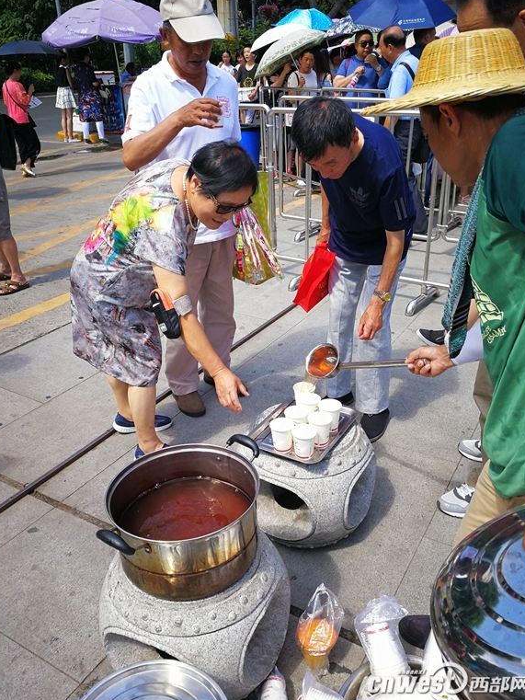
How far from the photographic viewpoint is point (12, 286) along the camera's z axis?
5.75 meters

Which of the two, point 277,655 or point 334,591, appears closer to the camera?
point 277,655

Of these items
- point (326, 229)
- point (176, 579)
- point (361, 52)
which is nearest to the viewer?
point (176, 579)

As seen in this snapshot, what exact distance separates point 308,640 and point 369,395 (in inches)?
64.5

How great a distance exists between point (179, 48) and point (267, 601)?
108 inches

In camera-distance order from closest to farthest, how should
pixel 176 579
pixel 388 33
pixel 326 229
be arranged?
pixel 176 579, pixel 326 229, pixel 388 33

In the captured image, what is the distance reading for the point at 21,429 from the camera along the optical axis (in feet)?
12.0

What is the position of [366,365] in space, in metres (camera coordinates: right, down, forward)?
(0.48, 0.07, 2.73)

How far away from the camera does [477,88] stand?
1439mm

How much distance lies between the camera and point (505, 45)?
1609 millimetres

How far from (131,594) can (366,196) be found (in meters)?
2.09

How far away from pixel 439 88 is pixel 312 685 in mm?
1778

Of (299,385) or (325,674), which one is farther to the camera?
(299,385)

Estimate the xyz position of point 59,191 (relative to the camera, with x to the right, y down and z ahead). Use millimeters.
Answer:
(-3374, -2627, 9789)

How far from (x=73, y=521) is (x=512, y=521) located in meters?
2.25

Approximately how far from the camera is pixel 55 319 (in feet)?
17.0

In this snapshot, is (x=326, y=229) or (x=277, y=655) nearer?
(x=277, y=655)

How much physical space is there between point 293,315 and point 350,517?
270cm

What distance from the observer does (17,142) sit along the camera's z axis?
1021 centimetres

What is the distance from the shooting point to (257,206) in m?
4.60

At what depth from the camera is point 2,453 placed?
11.2 feet

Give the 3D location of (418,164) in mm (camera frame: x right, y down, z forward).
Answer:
(1691, -2009, 6340)

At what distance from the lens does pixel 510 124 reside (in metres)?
1.23
